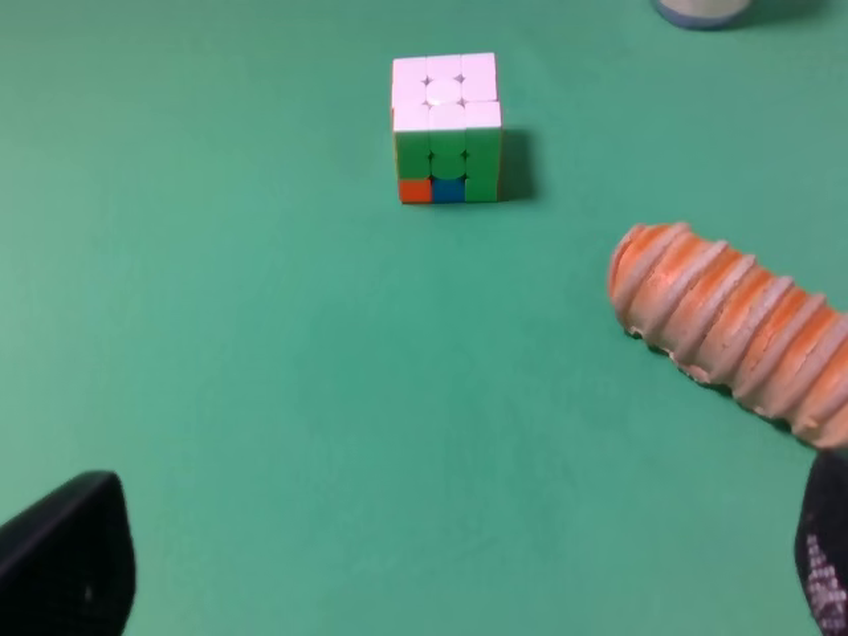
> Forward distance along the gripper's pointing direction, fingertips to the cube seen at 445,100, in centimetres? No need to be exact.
Roughly 32 centimetres.
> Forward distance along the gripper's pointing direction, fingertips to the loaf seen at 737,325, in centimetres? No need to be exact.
Roughly 23 centimetres.
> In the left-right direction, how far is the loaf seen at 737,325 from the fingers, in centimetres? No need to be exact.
13 centimetres to the right, roughly.
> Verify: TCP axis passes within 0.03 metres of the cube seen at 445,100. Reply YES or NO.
YES
